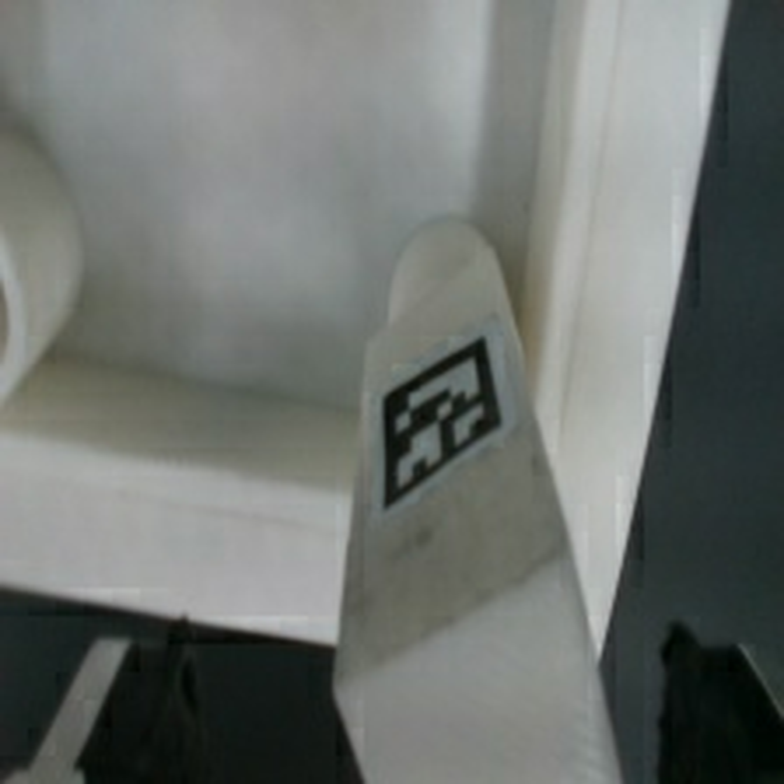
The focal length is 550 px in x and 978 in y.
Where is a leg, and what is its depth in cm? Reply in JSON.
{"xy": [449, 526], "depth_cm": 7.9}
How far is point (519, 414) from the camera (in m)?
0.086
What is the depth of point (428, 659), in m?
0.069
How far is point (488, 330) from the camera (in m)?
0.105
